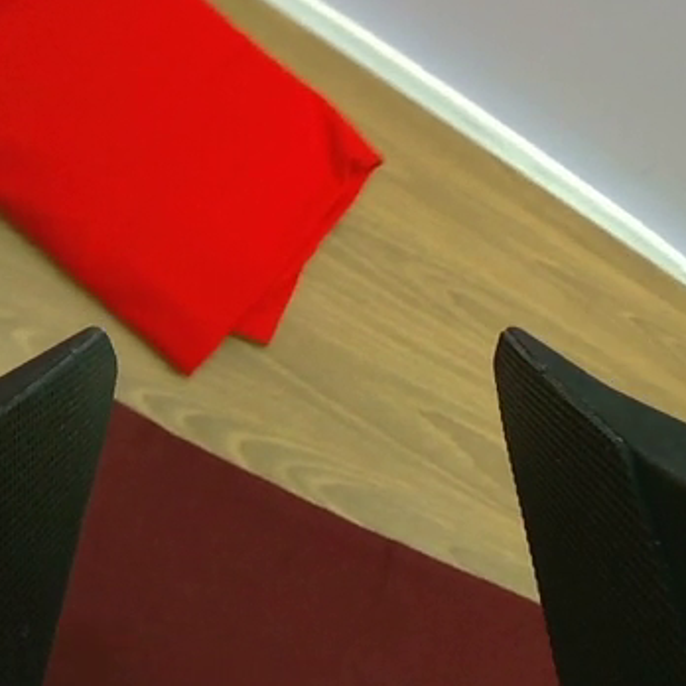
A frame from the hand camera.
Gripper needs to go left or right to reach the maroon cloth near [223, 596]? Left
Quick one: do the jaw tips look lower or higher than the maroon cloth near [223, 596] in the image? Higher
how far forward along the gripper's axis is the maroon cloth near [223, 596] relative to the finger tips Approximately 42 millimeters
